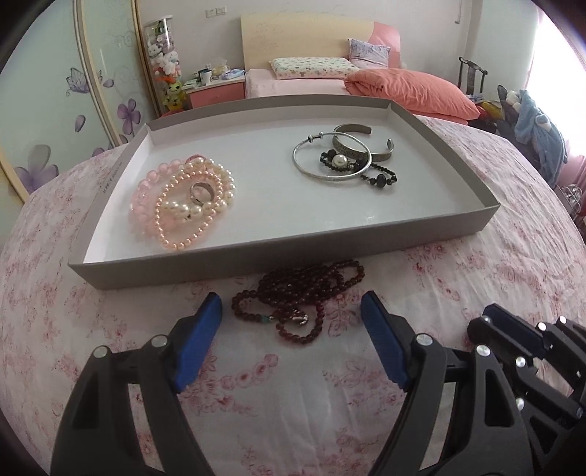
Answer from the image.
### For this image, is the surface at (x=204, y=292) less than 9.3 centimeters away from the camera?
no

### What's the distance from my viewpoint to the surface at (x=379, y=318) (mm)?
about 90 millimeters

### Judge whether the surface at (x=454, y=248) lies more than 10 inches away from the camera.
no

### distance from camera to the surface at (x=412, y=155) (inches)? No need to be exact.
about 8 inches

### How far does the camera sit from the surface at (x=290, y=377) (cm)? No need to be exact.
about 10 centimeters

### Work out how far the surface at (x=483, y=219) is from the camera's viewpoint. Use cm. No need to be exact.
about 13 centimeters

